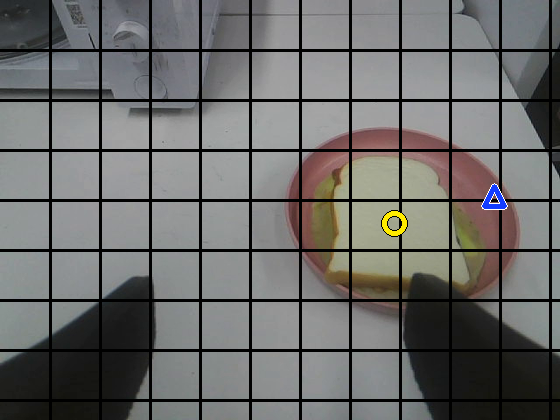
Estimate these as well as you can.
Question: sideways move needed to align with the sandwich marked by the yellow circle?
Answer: 0.100 metres right

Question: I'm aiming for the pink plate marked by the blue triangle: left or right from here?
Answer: right

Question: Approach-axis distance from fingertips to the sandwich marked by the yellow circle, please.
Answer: 0.230 metres

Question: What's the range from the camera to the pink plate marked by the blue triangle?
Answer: 0.416 metres

